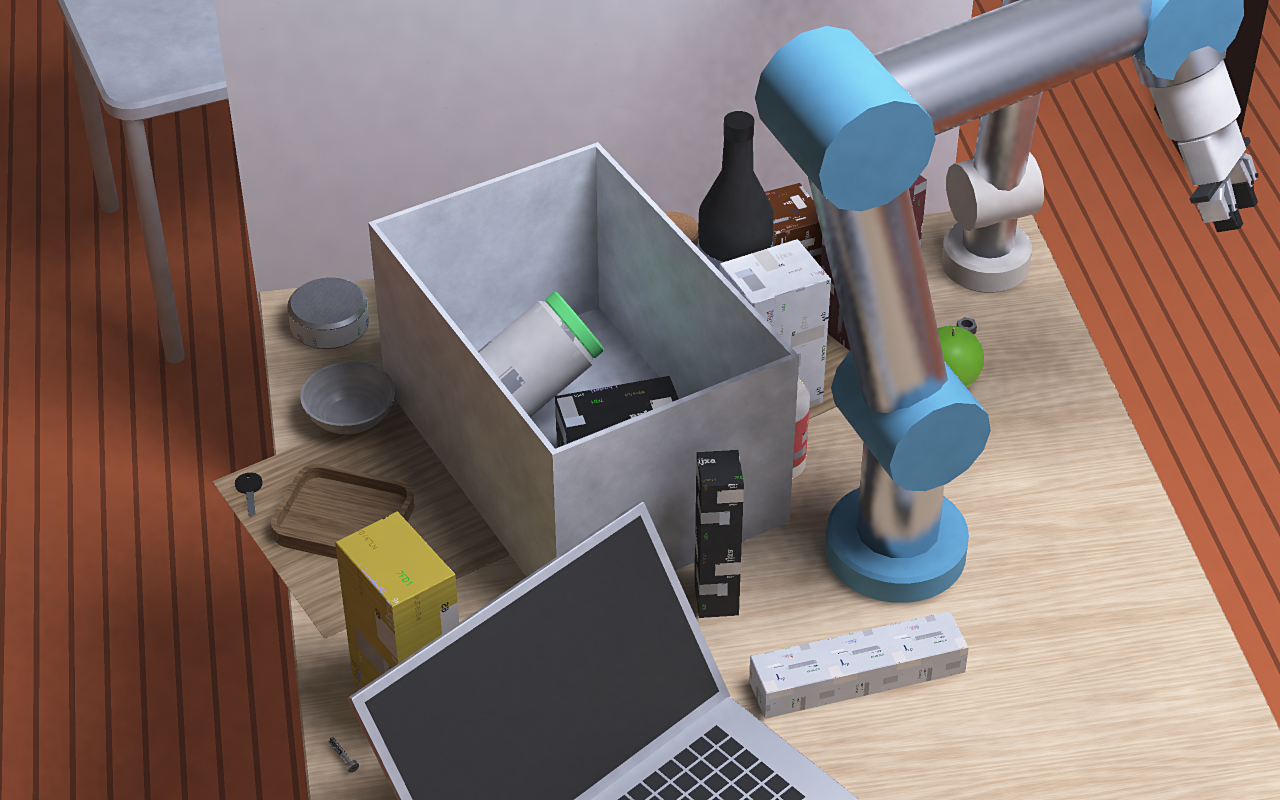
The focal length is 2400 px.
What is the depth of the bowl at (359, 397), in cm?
245.2
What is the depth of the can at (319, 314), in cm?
249.1
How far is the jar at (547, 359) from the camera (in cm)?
240.0
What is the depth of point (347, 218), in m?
2.95
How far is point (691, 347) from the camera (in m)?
2.42
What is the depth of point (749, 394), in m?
2.22
